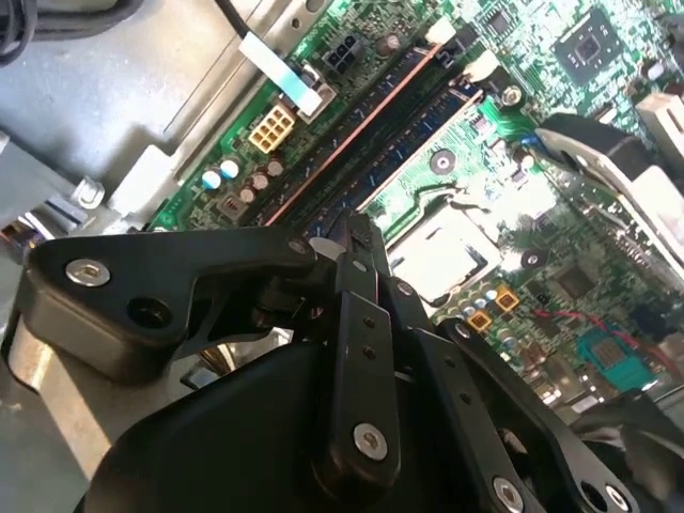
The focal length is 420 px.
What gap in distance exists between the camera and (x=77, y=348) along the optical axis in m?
0.07

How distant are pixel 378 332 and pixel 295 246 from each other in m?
0.04

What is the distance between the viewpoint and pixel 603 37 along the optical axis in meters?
0.17

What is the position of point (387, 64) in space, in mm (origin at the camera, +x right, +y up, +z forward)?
(19, 77, 170)

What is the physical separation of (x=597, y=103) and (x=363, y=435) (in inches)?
7.38

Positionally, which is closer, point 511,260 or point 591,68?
point 591,68

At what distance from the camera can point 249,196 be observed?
186 millimetres

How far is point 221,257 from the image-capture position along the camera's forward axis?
0.09 metres

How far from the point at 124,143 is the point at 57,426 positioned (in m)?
0.16

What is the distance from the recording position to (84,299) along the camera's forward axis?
0.06 m

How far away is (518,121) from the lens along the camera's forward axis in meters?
0.19

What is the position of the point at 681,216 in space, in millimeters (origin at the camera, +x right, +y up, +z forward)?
(109, 13, 134)

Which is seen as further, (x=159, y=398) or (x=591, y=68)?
(x=591, y=68)

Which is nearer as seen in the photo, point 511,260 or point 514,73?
point 514,73

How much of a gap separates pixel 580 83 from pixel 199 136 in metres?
0.17

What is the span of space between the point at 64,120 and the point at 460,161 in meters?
0.18

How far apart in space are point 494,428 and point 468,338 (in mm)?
38

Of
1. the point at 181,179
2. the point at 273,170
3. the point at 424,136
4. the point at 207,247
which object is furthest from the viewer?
the point at 181,179

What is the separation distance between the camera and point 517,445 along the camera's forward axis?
0.09 meters

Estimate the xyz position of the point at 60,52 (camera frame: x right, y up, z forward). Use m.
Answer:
(-0.122, 0.088, 0.182)

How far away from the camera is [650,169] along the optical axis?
0.420 ft

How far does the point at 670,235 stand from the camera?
0.14 metres

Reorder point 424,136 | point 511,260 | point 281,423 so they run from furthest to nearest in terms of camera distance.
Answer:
point 511,260 > point 424,136 > point 281,423
